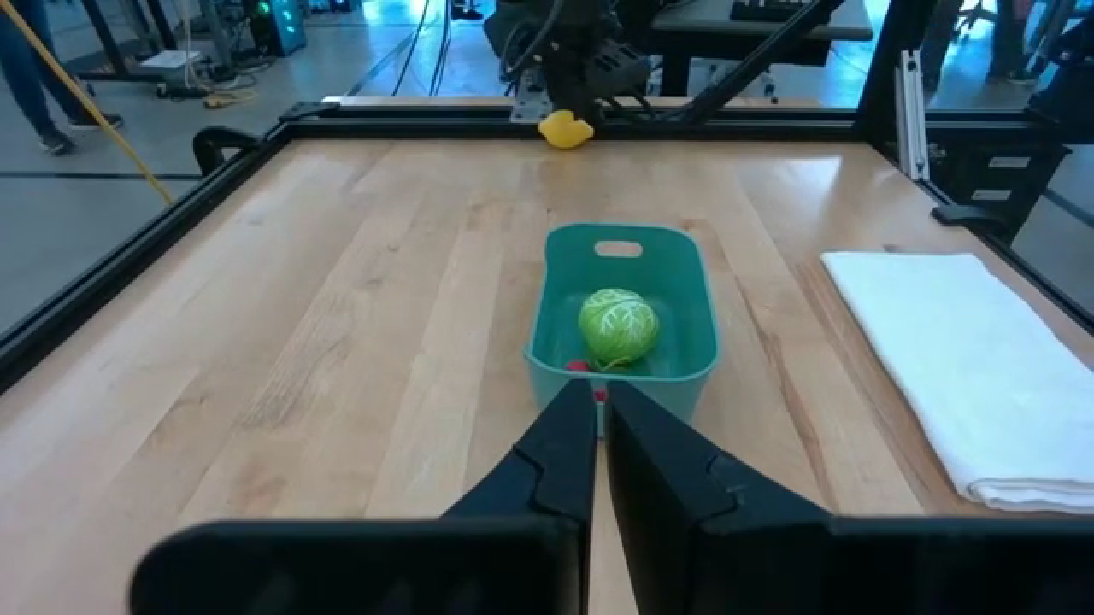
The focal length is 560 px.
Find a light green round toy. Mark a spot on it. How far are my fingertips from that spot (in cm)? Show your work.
Where the fingertips would meet: at (602, 410), depth ~ 11.0 cm
Light green round toy: at (617, 322), depth ~ 32.9 cm
Forward = object depth - fingertip depth = 32.9 - 11.0 = 21.9 cm
Right of the fingertips ~ 2.9 cm
Down from the fingertips ~ -1.4 cm
Distance = sqrt(forward**2 + right**2 + down**2) = sqrt(21.9**2 + 2.9**2 + (-1.4)**2) = 22.1 cm
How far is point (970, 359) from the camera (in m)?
0.343
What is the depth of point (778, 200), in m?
0.537
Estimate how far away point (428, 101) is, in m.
0.751
